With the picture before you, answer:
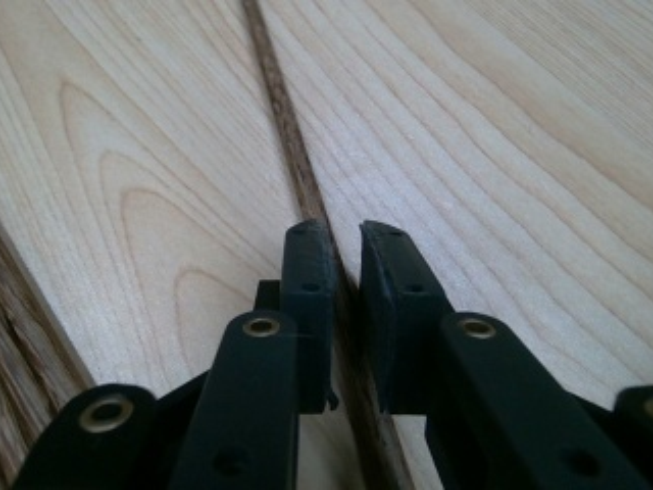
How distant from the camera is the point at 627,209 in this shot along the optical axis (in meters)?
0.127

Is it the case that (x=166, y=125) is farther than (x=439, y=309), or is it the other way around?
(x=166, y=125)

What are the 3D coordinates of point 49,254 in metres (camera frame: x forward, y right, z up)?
(0.112, -0.072, -0.002)

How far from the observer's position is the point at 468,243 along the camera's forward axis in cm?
12.0

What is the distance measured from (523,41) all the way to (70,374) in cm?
16.7

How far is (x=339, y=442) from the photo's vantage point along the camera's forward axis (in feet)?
0.324

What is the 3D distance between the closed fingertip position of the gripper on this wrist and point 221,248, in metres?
0.032

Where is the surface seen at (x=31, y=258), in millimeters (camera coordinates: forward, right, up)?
(111, -77, -3)

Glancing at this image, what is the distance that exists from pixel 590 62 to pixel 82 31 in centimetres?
16.9

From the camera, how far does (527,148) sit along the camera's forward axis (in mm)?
134

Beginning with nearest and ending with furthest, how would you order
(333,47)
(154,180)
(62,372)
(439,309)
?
(439,309) → (62,372) → (154,180) → (333,47)

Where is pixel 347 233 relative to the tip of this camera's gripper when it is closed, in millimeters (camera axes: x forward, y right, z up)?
(7, 2, 9)

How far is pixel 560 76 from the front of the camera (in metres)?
0.146

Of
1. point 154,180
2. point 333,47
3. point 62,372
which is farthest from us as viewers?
point 333,47

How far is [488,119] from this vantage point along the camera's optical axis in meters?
0.137

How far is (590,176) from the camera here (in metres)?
0.131

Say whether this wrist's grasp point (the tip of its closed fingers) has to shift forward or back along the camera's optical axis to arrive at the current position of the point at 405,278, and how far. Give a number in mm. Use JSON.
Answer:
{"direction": "back", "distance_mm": 34}

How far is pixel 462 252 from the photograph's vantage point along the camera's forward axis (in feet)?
0.391

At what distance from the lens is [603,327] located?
0.113 meters

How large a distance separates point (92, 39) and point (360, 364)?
0.135 meters

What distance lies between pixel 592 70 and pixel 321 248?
0.397 feet

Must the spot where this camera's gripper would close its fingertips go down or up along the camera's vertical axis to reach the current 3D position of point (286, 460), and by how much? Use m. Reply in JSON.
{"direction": "down", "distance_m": 0.016}

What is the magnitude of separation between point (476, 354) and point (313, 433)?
0.050 metres

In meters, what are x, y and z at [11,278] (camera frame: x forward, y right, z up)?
(0.104, -0.077, -0.008)

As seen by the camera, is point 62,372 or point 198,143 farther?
point 198,143

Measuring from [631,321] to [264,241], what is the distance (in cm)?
9.5
